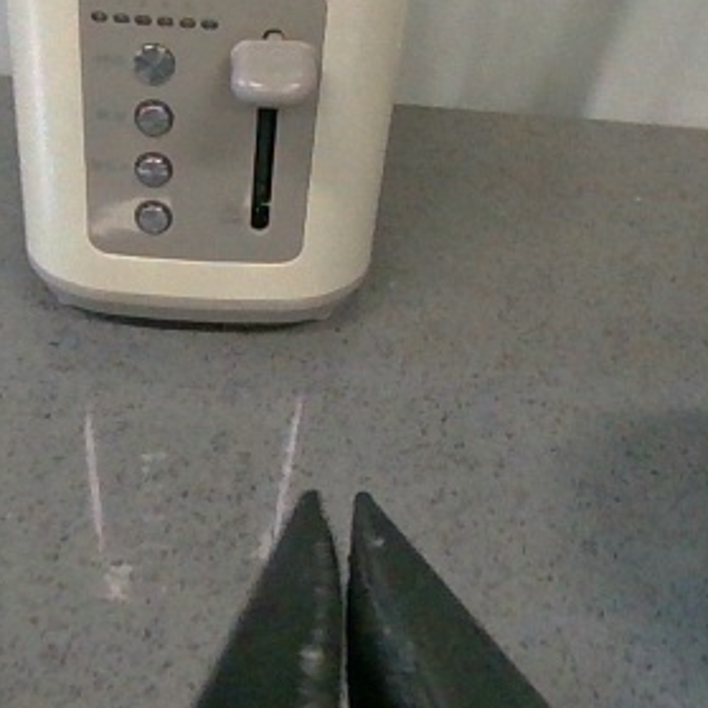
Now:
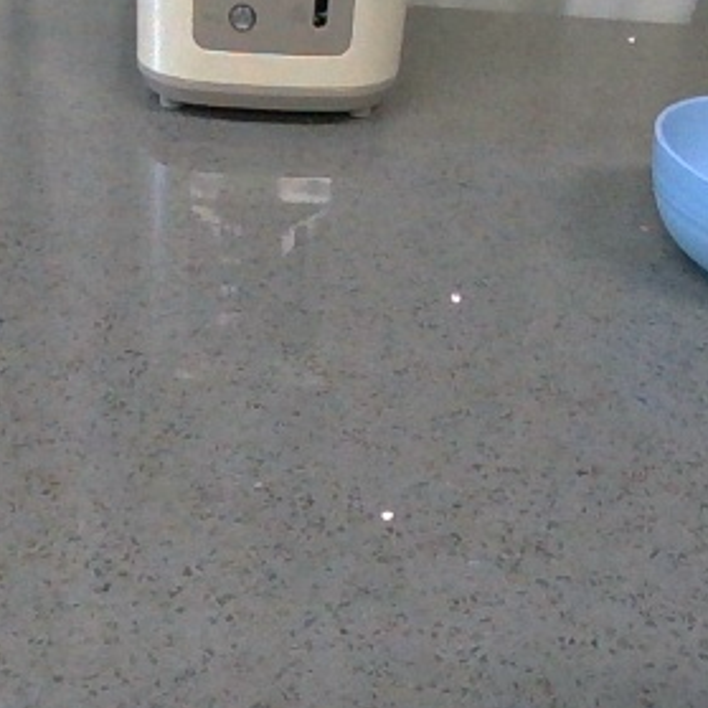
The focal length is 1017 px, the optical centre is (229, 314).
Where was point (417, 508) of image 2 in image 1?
out of view
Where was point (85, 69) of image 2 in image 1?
out of view
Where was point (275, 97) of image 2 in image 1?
[204, 308]
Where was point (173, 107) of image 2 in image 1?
[73, 308]
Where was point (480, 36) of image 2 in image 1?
[482, 154]
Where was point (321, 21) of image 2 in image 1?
[261, 223]
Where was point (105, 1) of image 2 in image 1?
hidden
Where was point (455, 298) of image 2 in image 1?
out of view
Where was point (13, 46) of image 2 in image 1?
out of view
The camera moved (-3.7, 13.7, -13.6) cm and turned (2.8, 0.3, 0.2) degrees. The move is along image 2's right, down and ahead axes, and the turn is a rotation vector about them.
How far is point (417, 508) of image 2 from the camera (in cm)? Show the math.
Match in image 1: out of view, so can't triangulate
Estimated depth ~ 31.4 cm
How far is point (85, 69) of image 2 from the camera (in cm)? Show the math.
Match in image 1: out of view, so can't triangulate
Estimated depth ~ 64.4 cm
